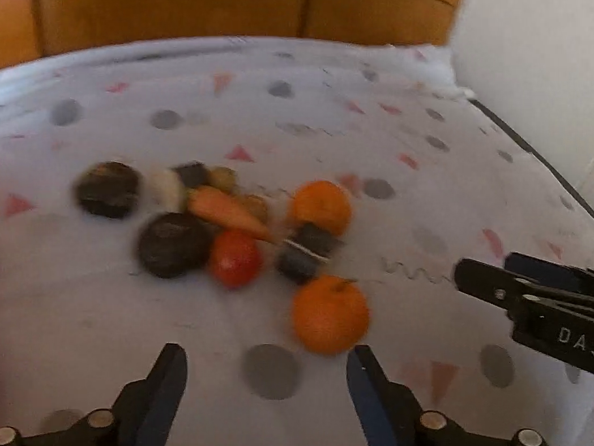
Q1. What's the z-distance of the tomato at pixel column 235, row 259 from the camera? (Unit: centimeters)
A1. I'd say 18.2 cm.

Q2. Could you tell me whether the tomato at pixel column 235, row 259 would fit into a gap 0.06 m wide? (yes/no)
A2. Yes

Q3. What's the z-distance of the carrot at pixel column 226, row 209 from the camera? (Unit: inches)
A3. Looks like 7.8 in.

